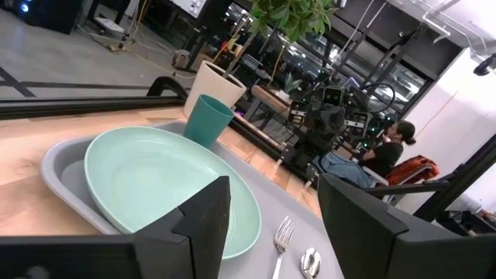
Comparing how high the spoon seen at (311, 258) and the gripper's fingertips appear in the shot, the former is lower.
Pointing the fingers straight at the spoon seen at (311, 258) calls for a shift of 9.0 centimeters right and 26.9 centimeters down.
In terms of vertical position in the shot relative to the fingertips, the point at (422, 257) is further down.
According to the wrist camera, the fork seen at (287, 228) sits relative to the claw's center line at 25.5 centimeters down.
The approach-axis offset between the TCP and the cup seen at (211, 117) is 35.8 centimeters.
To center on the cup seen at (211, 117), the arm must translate left.
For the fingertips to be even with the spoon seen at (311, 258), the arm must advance 23.0 centimeters.
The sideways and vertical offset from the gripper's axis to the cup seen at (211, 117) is 8.4 centimeters left and 6.0 centimeters down.
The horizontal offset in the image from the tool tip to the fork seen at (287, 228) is 5.7 centimeters right.
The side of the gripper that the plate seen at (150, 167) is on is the left.
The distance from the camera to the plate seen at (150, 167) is 38.0 centimeters.
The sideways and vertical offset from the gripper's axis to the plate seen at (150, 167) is 16.2 centimeters left and 11.0 centimeters down.
